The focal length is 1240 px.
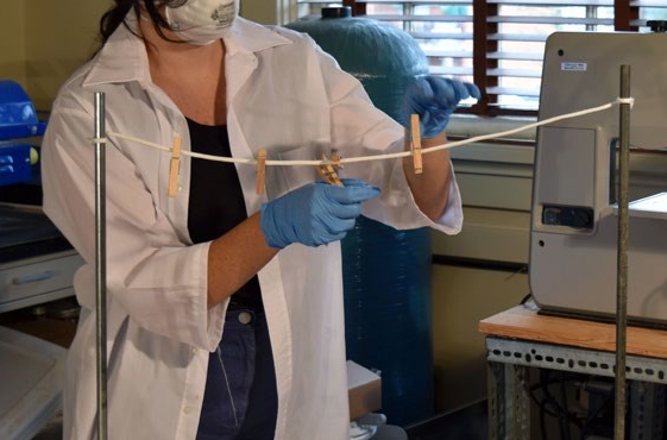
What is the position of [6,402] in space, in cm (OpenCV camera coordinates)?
(-73, 41, 277)

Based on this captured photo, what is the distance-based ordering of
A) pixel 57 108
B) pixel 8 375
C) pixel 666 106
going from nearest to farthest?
pixel 57 108, pixel 666 106, pixel 8 375

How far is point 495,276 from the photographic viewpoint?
3.20 m

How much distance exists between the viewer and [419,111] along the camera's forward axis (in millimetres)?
1684

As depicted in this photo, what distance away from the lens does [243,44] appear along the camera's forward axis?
174cm

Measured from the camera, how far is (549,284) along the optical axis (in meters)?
2.38

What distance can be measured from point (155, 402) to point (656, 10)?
1759 mm

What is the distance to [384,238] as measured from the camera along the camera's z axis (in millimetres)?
2971

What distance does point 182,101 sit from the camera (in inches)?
67.6

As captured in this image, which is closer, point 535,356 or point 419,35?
point 535,356

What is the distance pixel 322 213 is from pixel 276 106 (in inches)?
13.2

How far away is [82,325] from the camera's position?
1.72 m

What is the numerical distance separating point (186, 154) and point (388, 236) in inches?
60.3

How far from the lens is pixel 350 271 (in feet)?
9.76

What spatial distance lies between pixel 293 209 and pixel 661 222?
102 centimetres

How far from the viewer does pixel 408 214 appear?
1.77 m

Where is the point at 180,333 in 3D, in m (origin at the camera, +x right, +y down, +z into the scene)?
(-0.19, 0.14, 1.54)

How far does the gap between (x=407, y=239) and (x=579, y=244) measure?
0.74m

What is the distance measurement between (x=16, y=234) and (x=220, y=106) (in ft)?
4.14

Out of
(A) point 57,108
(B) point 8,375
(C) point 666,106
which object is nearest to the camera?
(A) point 57,108

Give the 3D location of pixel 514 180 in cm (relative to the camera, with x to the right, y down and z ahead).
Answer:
(45, -10, 309)

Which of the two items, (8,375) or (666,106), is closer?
(666,106)

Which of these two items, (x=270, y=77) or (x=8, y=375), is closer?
(x=270, y=77)
